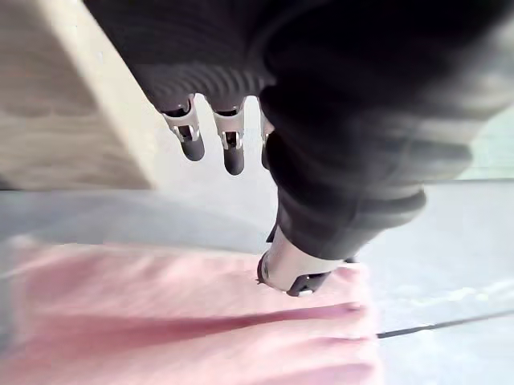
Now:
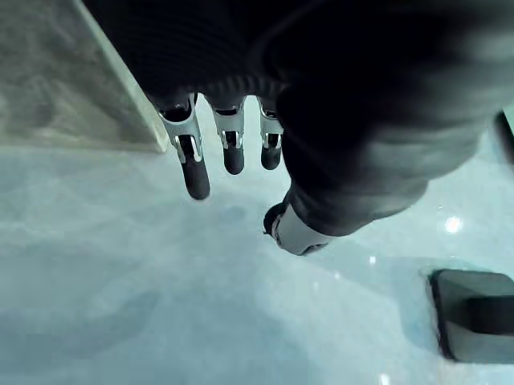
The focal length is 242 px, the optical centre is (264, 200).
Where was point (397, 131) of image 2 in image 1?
on the gripper
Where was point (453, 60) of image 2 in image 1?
on the gripper
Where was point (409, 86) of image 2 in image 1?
on the gripper
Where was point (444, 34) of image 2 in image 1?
on the gripper
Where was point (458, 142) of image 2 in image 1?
on the gripper
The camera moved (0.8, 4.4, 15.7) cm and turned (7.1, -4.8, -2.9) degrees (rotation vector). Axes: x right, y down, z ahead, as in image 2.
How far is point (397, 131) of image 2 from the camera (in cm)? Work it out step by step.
Same point in image 1: it moves with the camera, so can't triangulate
Estimated depth ≈ 4.9 cm
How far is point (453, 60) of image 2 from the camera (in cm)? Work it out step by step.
Same point in image 1: it moves with the camera, so can't triangulate
Estimated depth ≈ 4.0 cm
